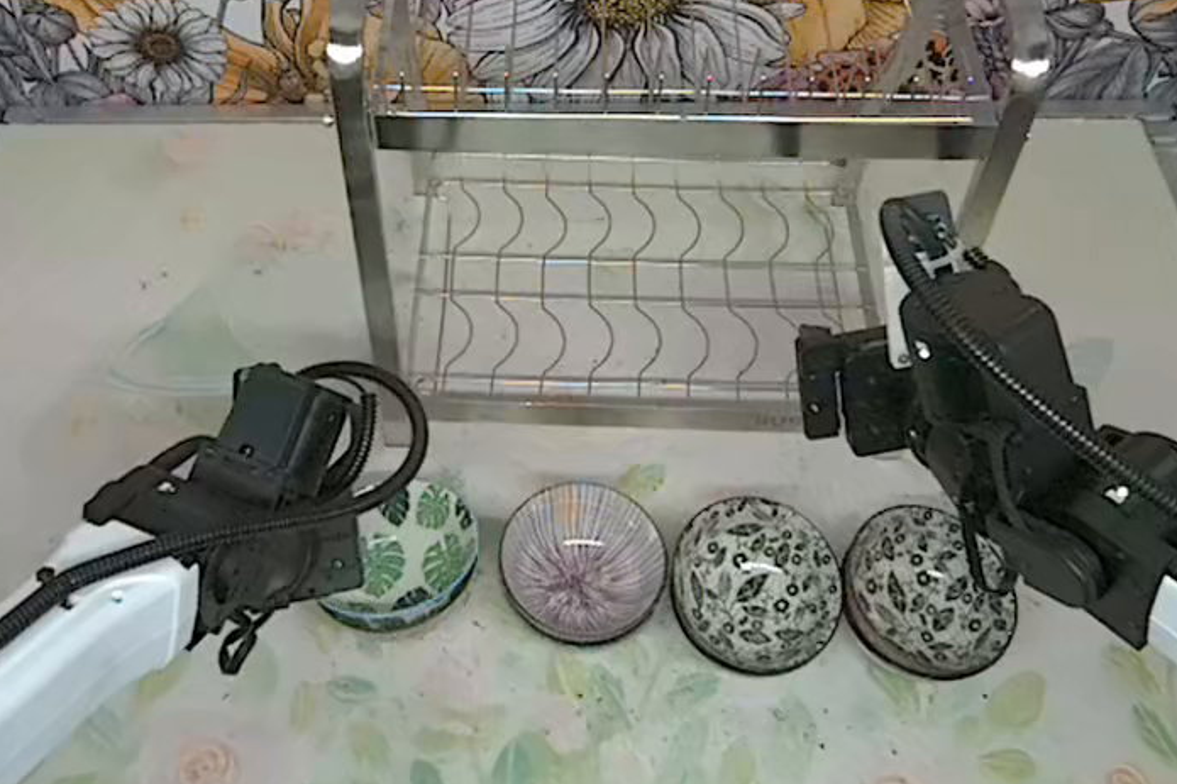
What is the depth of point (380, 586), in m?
0.899
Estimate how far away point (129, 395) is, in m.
1.026
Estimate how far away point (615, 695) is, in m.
0.884
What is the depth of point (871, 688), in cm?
88.8
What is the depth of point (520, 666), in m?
0.894
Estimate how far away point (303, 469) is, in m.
0.701
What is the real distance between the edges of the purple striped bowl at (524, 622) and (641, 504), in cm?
11.3
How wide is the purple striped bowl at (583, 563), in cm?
11.7
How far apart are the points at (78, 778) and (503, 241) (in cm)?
50.7
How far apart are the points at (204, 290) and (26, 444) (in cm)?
18.7
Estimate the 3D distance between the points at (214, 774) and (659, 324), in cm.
45.8
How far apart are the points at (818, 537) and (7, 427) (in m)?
0.627
